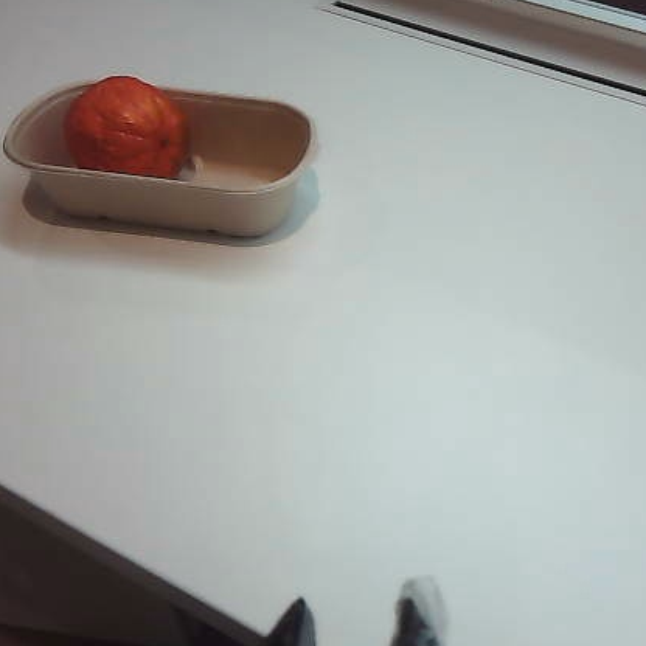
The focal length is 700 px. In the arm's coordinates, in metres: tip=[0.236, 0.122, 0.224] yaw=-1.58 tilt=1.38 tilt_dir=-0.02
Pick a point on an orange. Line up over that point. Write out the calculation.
Orange: pixel (123, 126)
Where the gripper would land: below the picture
Gap right in the picture ≈ -0.177 m
Gap up in the picture ≈ 0.355 m
Picture right, in the arm's axes = (cos(yaw), sin(yaw)) = (cos(-1.58), sin(-1.58)) = (-0.009, -1.000)
Picture up, in the arm's axes = (-sin(yaw), cos(yaw)) = (1.000, -0.009)
Move = gap right * picture right + gap up * picture up = -0.177 * (-0.009, -1.000) + 0.355 * (1.000, -0.009) = (0.357, 0.174) m
New position = tip + move = (0.236, 0.122) + (0.357, 0.174) = (0.593, 0.296) m
Distance to move = sqrt(0.357^2 + 0.174^2) = 0.397 m
Lined up before moving (within 0.02 m)? 0.397 >= 0.02, so no
